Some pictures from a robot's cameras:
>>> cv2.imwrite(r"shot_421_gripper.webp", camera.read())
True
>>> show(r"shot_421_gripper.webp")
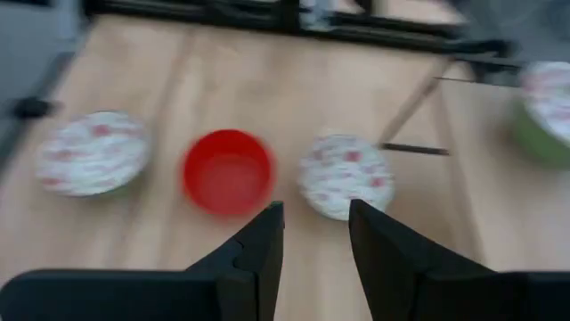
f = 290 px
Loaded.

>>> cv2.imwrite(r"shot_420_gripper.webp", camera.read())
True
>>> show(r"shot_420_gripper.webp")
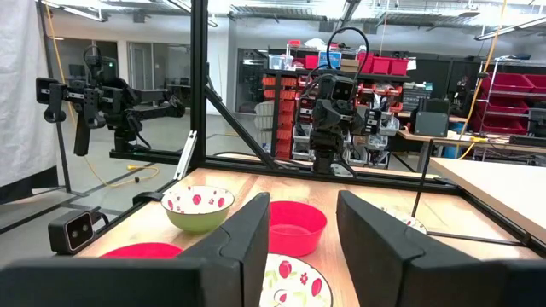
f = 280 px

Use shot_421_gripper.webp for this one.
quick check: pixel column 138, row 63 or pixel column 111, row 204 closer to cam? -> It looks like pixel column 111, row 204 is nearer.
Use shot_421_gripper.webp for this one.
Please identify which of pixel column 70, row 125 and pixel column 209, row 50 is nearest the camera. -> It's pixel column 70, row 125.
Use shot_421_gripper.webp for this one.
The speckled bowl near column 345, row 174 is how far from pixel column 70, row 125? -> Close to 37.7 centimetres.
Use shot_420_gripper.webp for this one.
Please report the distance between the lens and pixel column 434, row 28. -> 432.3 centimetres, roughly.
